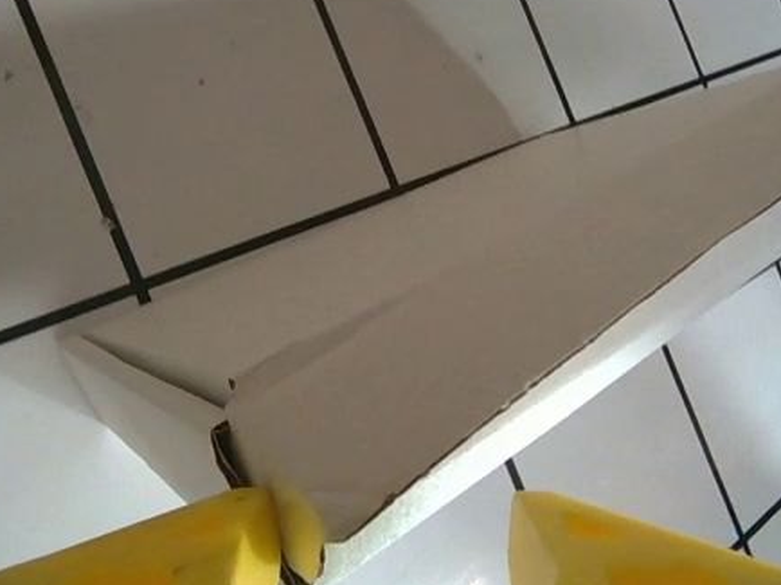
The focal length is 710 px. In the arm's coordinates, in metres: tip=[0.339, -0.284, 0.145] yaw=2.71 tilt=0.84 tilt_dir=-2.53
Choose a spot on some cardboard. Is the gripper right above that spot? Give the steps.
Cardboard: pixel (528, 319)
Spot straight below the gripper: (161, 474)
Gap right in the picture ~ 0.022 m
Gap up in the picture ~ 0.028 m
Picture right, in the arm's axes = (cos(yaw), sin(yaw)) = (cos(2.71), sin(2.71)) = (-0.908, 0.418)
Picture up, in the arm's axes = (-sin(yaw), cos(yaw)) = (-0.418, -0.908)
Move = gap right * picture right + gap up * picture up = 0.022 * (-0.908, 0.418) + 0.028 * (-0.418, -0.908) = (-0.032, -0.016) m
Goal = tip + move = (0.339, -0.284) + (-0.032, -0.016) = (0.307, -0.300) m
Distance to move = sqrt((-0.032)**2 + (-0.016)**2) = 0.036 m
Lined up (within 0.02 m)? 0.036 >= 0.02, so no
